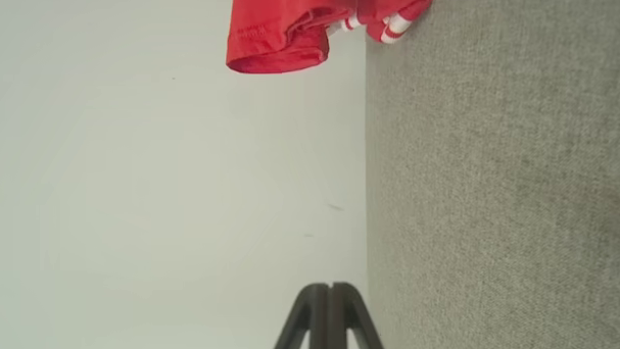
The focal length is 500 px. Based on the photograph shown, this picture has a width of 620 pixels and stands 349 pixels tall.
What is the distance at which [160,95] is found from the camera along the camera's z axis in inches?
20.27

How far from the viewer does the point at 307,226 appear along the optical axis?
57.4 cm

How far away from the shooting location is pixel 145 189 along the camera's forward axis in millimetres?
542

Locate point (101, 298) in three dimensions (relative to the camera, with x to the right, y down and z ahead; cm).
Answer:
(-23.7, 14.2, 57.5)

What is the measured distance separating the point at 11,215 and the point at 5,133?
0.287 feet

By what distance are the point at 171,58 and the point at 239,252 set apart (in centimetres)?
21.6

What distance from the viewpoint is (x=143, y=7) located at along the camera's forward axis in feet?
1.608

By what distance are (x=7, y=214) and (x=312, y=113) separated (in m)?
0.332

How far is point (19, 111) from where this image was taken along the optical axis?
0.507m

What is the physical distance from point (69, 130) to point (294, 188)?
22.9 centimetres

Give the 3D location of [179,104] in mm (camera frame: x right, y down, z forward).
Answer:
(-128, -67, 519)

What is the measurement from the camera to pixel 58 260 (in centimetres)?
55.6

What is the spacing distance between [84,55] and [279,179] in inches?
8.55

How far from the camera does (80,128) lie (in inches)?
20.37

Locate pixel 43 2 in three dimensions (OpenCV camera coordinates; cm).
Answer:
(-23.5, -15.1, 48.2)

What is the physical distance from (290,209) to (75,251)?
0.238 m

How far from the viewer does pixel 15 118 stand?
0.510 m

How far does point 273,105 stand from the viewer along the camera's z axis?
528 mm
